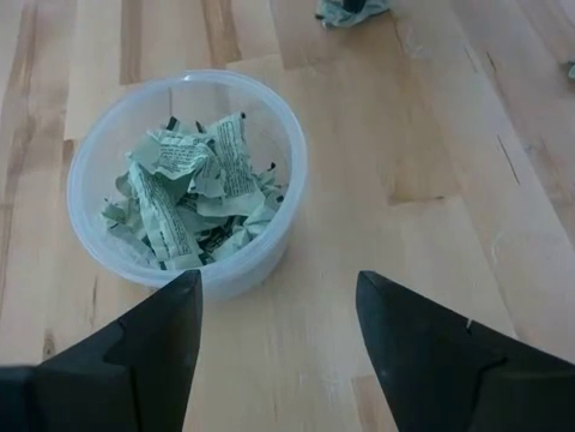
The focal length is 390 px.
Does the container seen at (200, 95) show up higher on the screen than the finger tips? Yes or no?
Yes.
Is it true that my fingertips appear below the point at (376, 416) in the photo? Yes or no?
No.
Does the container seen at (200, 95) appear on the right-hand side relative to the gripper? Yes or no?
No.
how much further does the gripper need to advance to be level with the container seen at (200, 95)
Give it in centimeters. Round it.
11 cm.
